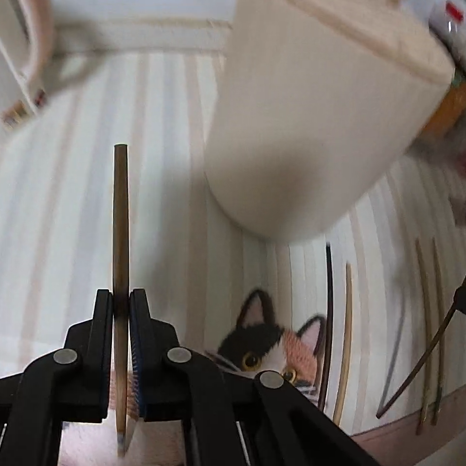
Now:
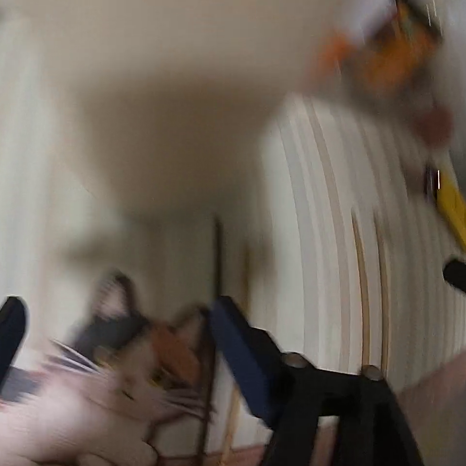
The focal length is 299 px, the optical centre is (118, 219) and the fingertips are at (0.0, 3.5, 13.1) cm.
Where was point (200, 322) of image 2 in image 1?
[318, 329]
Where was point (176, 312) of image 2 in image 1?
[300, 320]
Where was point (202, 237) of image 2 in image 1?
[317, 259]
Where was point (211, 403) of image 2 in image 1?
[325, 398]
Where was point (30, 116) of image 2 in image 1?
[165, 151]
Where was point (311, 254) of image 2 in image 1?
[390, 273]
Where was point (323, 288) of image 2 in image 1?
[399, 302]
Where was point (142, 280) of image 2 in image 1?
[274, 295]
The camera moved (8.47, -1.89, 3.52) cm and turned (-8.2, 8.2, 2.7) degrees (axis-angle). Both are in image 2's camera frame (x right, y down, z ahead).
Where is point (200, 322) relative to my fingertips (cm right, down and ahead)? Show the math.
In image 1: (318, 329)
Lens distortion: too large to triangulate
Estimated depth ~ 20.3 cm
Right of the camera ~ 6.0 cm
Down from the camera ~ 7.6 cm
From the fingertips = (right, down, depth) - fingertips = (6.0, 7.6, 20.3) - (0.0, 3.5, 13.1) = (6.0, 4.1, 7.2) cm
If I closed now, would that point be between the fingertips? no
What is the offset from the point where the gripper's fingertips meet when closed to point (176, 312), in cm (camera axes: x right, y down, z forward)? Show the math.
In image 1: (300, 320)
Lens distortion: too large to triangulate
Estimated depth ~ 20.6 cm
Right of the camera ~ 4.2 cm
Down from the camera ~ 6.7 cm
From the fingertips = (right, down, depth) - fingertips = (4.2, 6.7, 20.6) - (0.0, 3.5, 13.1) = (4.2, 3.2, 7.5) cm
If I closed now, would that point be between the fingertips? no
